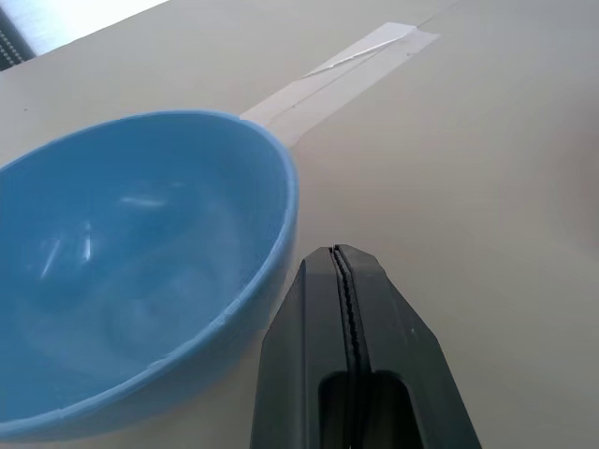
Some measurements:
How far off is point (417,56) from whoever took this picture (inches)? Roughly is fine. 12 in
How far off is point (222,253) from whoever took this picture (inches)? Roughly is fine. 6 in
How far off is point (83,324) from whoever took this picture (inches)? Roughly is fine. 6 in
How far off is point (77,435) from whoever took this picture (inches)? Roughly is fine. 3 in
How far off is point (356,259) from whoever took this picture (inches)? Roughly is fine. 3 in
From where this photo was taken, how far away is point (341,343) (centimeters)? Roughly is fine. 6 cm
